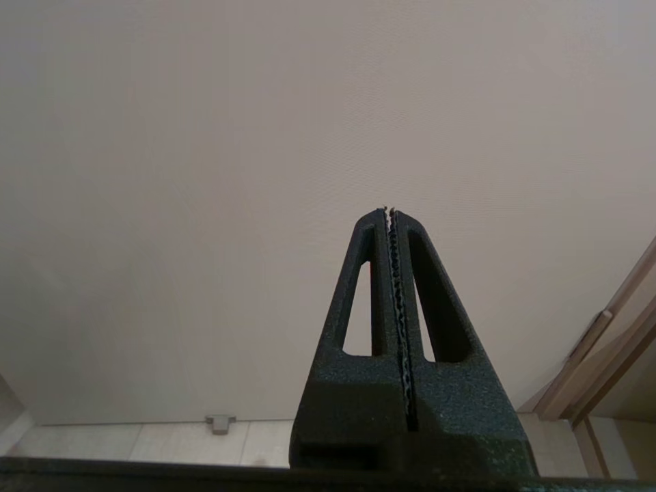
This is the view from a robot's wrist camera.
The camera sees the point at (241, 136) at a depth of 47.3 centimeters.
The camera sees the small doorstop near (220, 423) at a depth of 81.5 centimeters.
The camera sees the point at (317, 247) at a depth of 57.9 centimeters.
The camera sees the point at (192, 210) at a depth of 52.6 centimeters.
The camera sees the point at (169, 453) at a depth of 79.8 centimeters.
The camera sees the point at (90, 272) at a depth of 58.2 centimeters.
